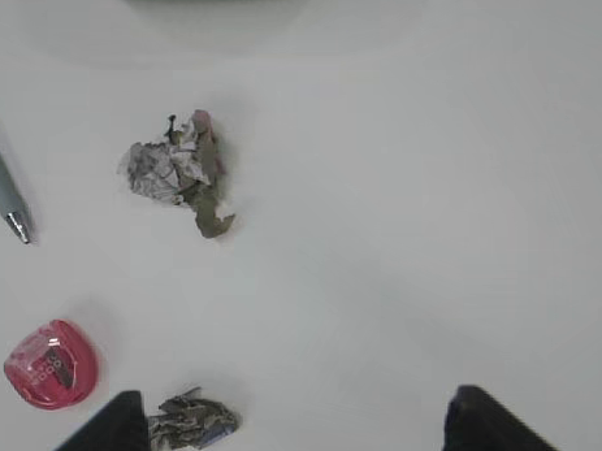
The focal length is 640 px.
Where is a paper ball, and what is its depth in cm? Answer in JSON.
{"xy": [193, 417], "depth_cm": 30.3}
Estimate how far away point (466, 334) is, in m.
0.31
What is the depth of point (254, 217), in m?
0.33
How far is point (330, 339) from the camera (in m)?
0.32
